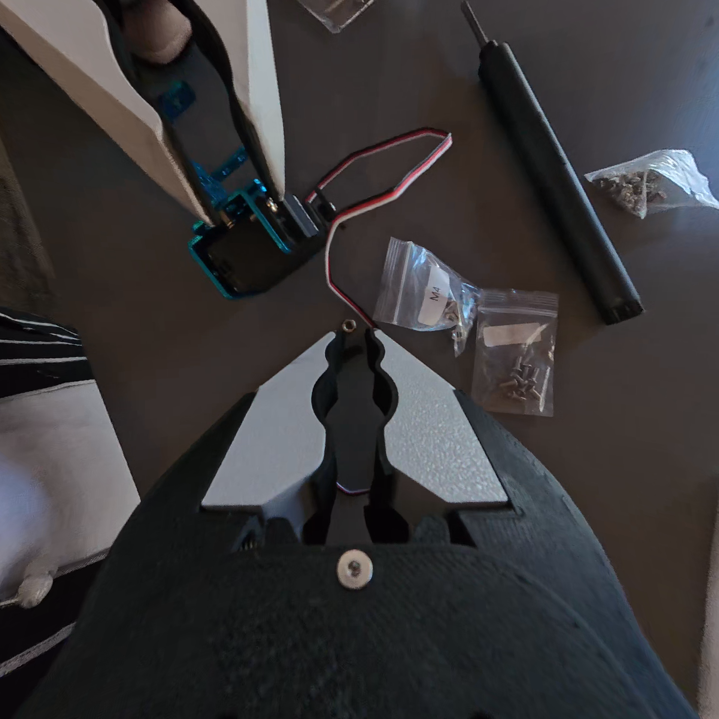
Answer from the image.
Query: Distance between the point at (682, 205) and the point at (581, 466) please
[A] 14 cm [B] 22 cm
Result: [A] 14 cm
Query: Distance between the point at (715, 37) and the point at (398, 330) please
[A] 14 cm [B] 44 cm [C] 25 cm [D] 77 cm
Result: [C] 25 cm
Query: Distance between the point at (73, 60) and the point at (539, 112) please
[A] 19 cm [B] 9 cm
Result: [A] 19 cm
